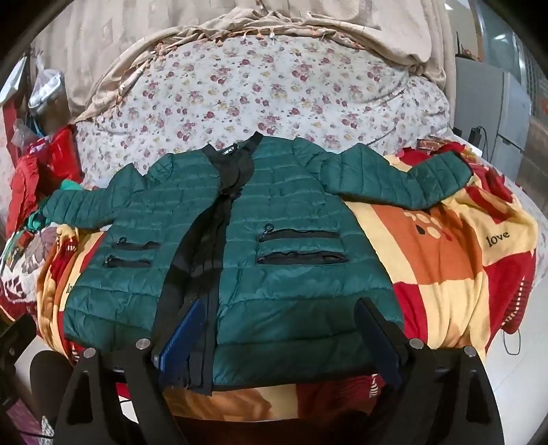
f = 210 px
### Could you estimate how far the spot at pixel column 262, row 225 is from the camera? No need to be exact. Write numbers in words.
Thirty-one centimetres.

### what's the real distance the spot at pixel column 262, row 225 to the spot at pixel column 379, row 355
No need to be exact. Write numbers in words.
Twenty-six centimetres.

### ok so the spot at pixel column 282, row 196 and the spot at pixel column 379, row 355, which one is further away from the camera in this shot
The spot at pixel column 282, row 196.

